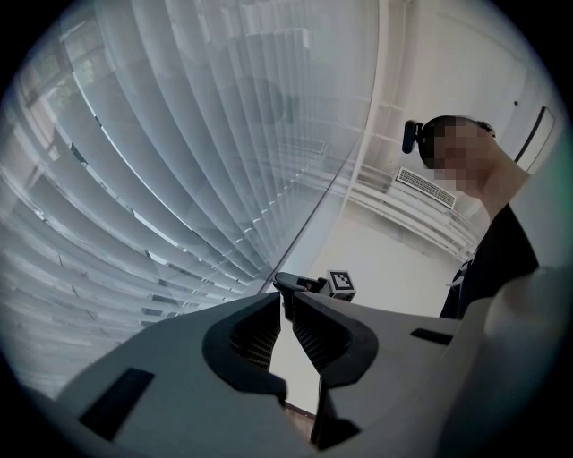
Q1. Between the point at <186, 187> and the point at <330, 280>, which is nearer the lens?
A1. point at <186, 187>

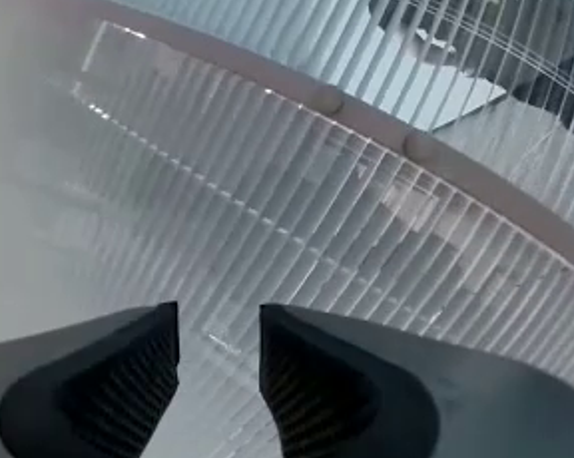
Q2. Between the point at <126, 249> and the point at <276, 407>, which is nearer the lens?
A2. point at <276, 407>

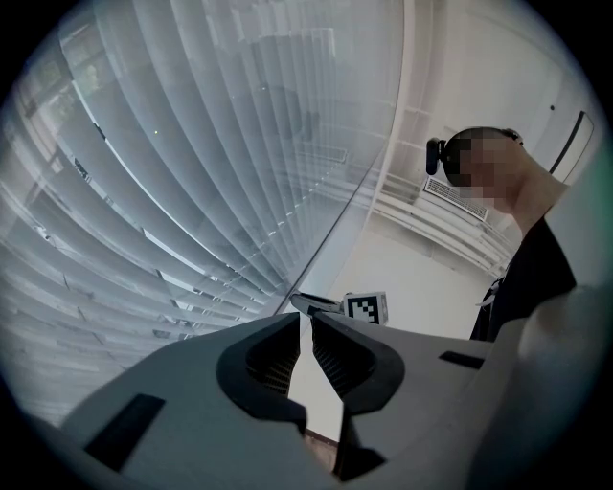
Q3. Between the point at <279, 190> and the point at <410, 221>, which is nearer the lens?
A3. point at <279, 190>

